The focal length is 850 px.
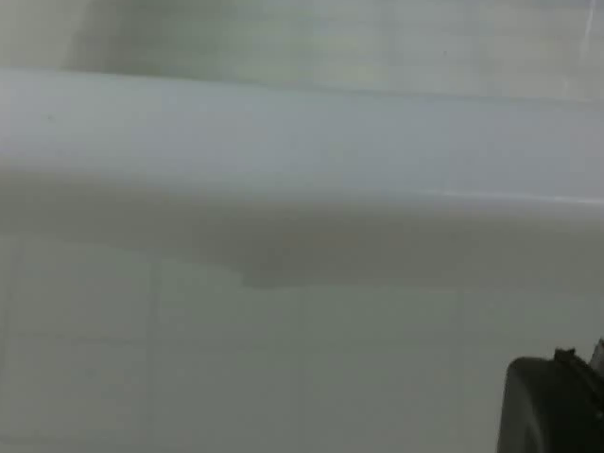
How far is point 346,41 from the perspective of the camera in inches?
18.44

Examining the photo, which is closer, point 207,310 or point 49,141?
point 49,141

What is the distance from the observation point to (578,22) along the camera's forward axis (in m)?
0.51

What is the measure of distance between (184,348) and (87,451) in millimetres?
59

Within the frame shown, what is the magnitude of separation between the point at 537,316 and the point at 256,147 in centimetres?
7.2

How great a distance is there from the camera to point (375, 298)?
171mm

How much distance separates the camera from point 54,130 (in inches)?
5.31

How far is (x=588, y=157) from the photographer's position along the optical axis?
14.3 centimetres

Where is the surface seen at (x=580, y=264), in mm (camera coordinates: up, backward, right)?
(-6, -141, 45)

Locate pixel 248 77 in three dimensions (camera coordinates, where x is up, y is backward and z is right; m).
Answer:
(0.076, -0.432, -0.027)

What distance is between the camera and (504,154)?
14.1cm

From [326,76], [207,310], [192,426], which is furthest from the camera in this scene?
[326,76]

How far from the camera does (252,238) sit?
0.14m

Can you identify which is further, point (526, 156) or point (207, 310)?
point (207, 310)

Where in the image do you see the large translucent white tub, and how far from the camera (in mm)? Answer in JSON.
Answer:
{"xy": [214, 166], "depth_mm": 133}

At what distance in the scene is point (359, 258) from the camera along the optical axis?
0.453ft

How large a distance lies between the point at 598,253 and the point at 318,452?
0.352 ft

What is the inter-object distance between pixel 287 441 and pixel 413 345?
2.06 inches
